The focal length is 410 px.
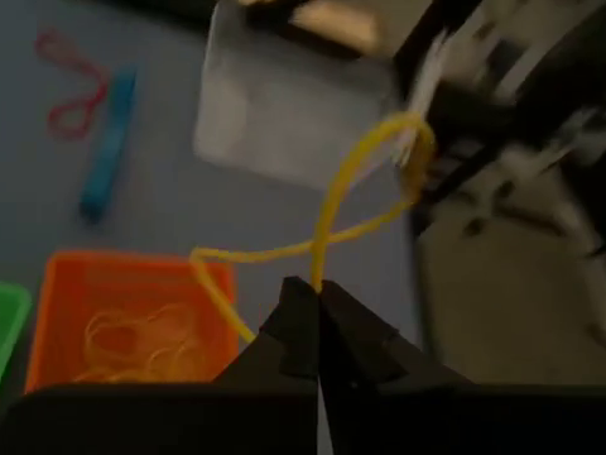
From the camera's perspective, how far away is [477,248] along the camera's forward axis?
5.901ft

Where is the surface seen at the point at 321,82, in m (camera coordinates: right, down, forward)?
(0.021, -0.172, 0.488)

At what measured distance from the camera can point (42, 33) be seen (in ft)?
1.268

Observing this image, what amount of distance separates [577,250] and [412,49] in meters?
2.036

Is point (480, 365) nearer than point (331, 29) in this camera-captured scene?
No

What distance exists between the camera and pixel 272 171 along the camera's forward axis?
0.413 metres

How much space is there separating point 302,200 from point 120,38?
26.0cm

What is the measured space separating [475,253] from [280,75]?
1534mm

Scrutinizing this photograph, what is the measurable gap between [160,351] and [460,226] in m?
1.726

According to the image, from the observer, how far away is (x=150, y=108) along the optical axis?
395mm

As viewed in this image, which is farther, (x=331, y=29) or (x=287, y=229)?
(x=331, y=29)

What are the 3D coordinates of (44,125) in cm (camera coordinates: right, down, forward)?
(-22.3, -8.8, 34.0)

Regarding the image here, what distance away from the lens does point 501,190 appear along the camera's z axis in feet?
6.860

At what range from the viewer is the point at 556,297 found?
1841 millimetres

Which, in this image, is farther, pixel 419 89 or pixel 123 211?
pixel 419 89

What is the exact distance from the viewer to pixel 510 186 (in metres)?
2.140

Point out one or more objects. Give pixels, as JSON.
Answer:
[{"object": "yellow-orange rubber band", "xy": [361, 190]}]

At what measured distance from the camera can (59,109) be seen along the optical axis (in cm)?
35.3
